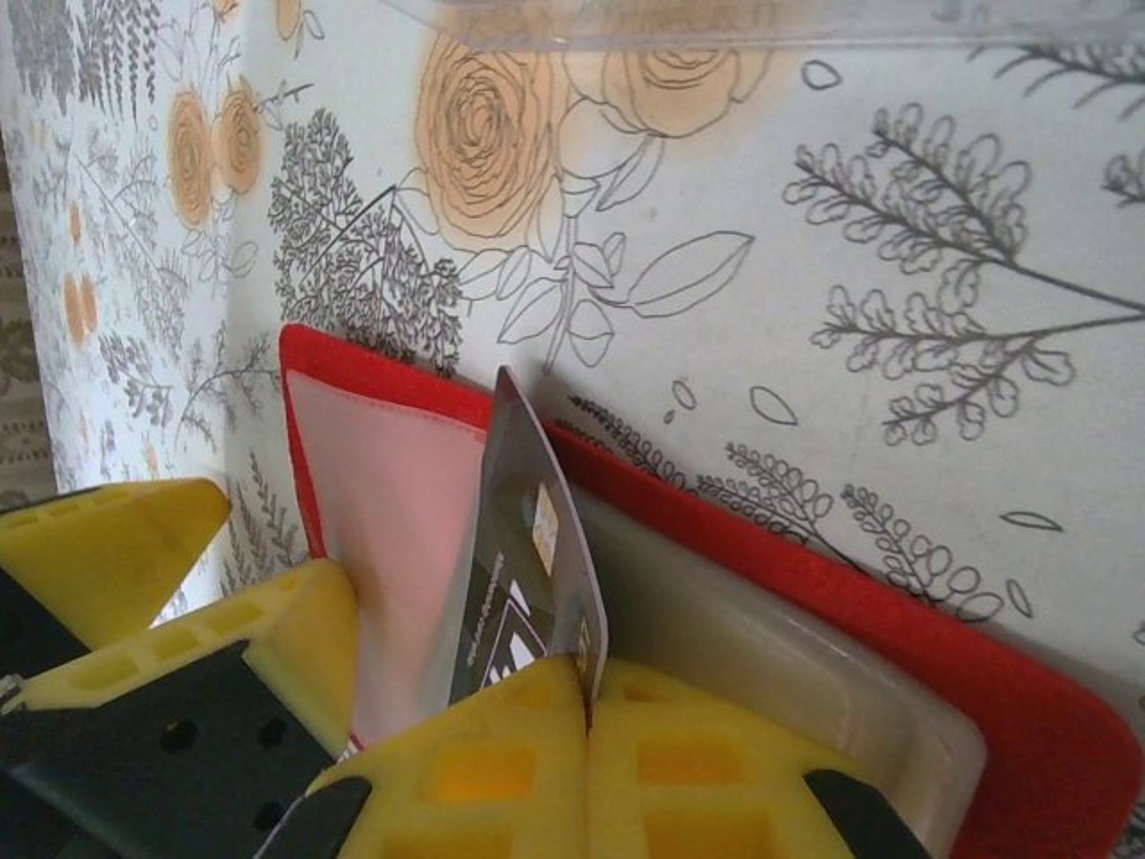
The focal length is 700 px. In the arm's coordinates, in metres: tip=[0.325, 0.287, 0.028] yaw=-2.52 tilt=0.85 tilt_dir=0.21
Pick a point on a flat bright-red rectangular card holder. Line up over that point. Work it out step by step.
Flat bright-red rectangular card holder: at (1002, 688)
Where the gripper would land: (639, 668)
Error right in the picture ≈ 0.045 m
Error up in the picture ≈ 0.013 m (as if seen from straight overhead; perspective puts the point's pixel below the landing spot)
Picture right, in the arm's axes = (cos(yaw), sin(yaw)) = (cos(-2.52), sin(-2.52)) = (-0.813, -0.582)
Picture up, in the arm's axes = (-sin(yaw), cos(yaw)) = (0.582, -0.813)
Move = error right · picture right + error up · picture up = 0.045 · (-0.813, -0.582) + 0.013 · (0.582, -0.813) = (-0.029, -0.037) m
Goal = tip + move = (0.325, 0.287) + (-0.029, -0.037) = (0.296, 0.250) m
Distance to move = √((-0.029)² + (-0.037)²) = 0.047 m
Lined up to begin with (within 0.02 m)? 0.047 ≥ 0.02, so no
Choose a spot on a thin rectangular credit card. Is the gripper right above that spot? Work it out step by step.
Thin rectangular credit card: at (528, 557)
Where the gripper would land: (639, 668)
Error right in the picture ≈ -0.020 m
Error up in the picture ≈ 0.013 m
Picture right, in the arm's axes = (cos(yaw), sin(yaw)) = (cos(-2.52), sin(-2.52)) = (-0.813, -0.582)
Picture up, in the arm's axes = (-sin(yaw), cos(yaw)) = (0.582, -0.813)
Move = error right · picture right + error up · picture up = -0.020 · (-0.813, -0.582) + 0.013 · (0.582, -0.813) = (0.024, 0.001) m
Goal = tip + move = (0.325, 0.287) + (0.024, 0.001) = (0.349, 0.288) m
Distance to move = √(0.024² + 0.001²) = 0.024 m
Lined up (within 0.02 m)? 0.024 ≥ 0.02, so no
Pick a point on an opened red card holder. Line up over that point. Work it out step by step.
Opened red card holder: at (1020, 718)
Where the gripper would land: (639, 668)
Error right in the picture ≈ 0.046 m
Error up in the picture ≈ 0.010 m (as if seen from straight overhead; perspective puts the point's pixel below the landing spot)
Picture right, in the arm's axes = (cos(yaw), sin(yaw)) = (cos(-2.52), sin(-2.52)) = (-0.813, -0.582)
Picture up, in the arm's axes = (-sin(yaw), cos(yaw)) = (0.582, -0.813)
Move = error right · picture right + error up · picture up = 0.046 · (-0.813, -0.582) + 0.010 · (0.582, -0.813) = (-0.032, -0.035) m
Goal = tip + move = (0.325, 0.287) + (-0.032, -0.035) = (0.293, 0.252) m
Distance to move = √((-0.032)² + (-0.035)²) = 0.047 m
Lined up to begin with (within 0.02 m)? 0.047 ≥ 0.02, so no
